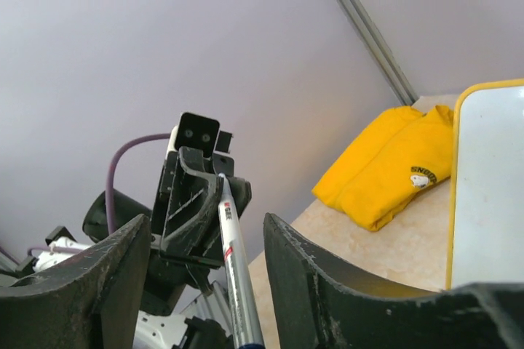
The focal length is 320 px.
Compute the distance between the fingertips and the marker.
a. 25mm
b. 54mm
b
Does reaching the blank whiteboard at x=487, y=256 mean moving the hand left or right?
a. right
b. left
a
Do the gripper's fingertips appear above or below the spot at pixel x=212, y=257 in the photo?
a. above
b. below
a
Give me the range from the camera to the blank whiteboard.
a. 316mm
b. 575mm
a
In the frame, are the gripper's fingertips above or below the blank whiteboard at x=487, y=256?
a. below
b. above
b
